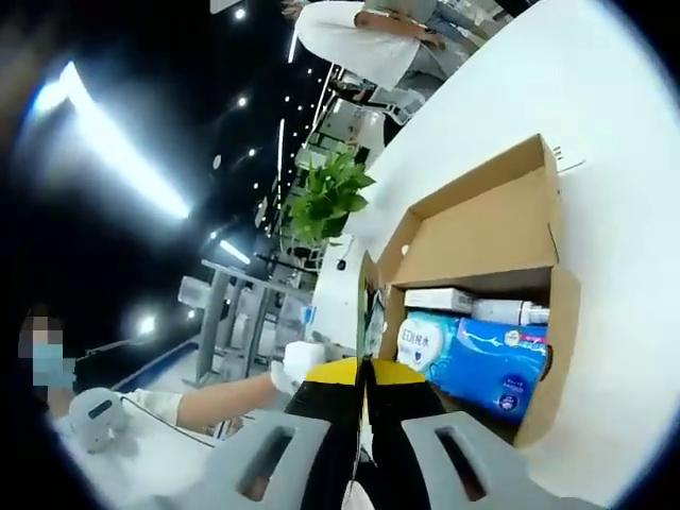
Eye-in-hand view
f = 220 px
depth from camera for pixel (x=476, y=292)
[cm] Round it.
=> about 26 centimeters
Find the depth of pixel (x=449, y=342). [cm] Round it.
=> about 26 centimeters
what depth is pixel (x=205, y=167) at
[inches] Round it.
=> about 95 inches
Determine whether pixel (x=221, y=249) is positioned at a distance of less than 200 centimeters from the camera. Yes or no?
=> no
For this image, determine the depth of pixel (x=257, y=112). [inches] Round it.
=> about 122 inches
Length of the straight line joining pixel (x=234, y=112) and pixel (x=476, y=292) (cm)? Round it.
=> about 379 centimeters
